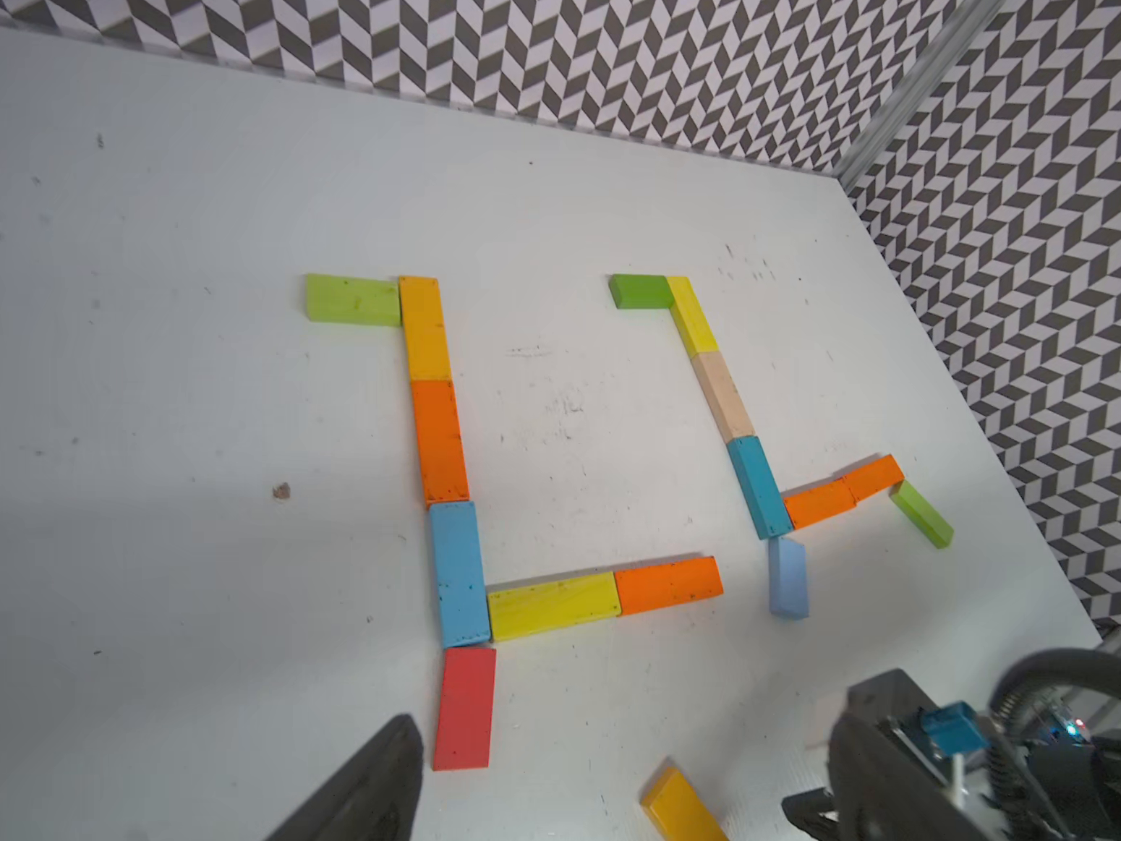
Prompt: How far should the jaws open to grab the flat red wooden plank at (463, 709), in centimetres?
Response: Approximately 3.1 centimetres.

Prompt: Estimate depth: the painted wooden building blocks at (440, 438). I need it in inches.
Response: Roughly 13.4 inches.

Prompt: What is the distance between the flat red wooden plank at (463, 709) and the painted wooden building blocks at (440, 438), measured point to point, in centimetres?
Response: Roughly 16.3 centimetres in a straight line.

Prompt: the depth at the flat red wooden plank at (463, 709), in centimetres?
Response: Estimated at 28.4 centimetres.

